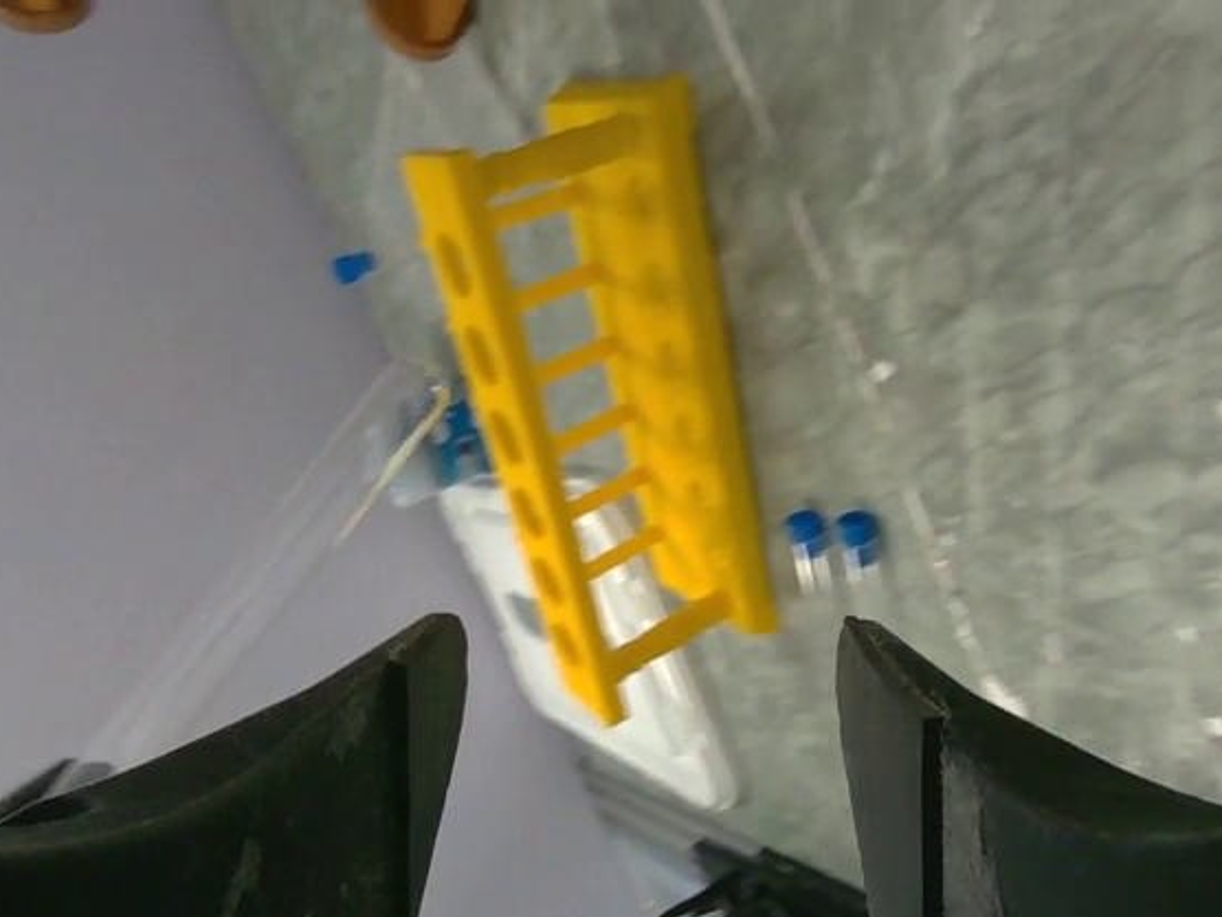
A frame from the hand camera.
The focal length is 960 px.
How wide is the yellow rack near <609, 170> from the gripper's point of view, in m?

0.095 metres

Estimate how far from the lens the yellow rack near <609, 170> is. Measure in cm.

35.2 centimetres

